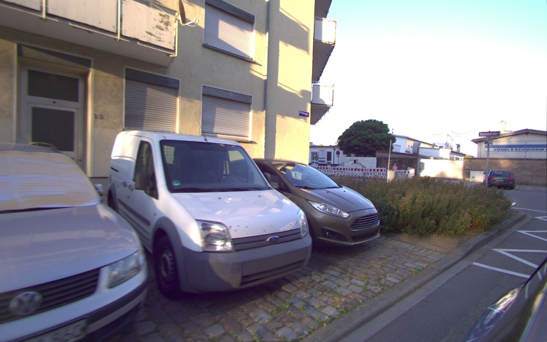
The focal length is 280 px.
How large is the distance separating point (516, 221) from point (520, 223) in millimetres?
213

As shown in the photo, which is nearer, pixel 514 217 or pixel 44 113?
pixel 44 113

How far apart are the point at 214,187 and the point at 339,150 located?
34614 millimetres

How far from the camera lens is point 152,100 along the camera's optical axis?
8.14 meters

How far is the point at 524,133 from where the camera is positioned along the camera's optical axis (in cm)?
2533

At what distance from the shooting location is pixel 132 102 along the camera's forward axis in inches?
307

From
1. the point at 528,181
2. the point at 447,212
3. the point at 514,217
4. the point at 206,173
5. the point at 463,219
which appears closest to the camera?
the point at 206,173

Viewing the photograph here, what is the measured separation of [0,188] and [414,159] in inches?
1342

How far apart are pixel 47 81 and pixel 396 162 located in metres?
32.4

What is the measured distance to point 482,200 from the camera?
7632mm

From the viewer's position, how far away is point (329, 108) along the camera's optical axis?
47.1 feet

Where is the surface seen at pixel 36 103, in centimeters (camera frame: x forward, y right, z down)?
(685, -567, -149)

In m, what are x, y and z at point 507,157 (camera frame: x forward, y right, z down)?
(25.79, 21.69, -0.90)

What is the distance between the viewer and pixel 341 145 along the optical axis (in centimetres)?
3906

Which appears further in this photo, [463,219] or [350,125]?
[350,125]

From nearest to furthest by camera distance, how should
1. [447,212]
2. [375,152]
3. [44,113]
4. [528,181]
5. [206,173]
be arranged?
[206,173] < [447,212] < [44,113] < [528,181] < [375,152]

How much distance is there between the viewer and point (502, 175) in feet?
69.7

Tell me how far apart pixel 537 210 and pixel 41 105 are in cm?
1591

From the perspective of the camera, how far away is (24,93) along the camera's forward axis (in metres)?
6.72

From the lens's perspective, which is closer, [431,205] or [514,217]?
[431,205]

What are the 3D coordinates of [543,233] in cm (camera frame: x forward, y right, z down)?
(671, 649, 149)

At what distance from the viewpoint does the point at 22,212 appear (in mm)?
2190

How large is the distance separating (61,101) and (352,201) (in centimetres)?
741
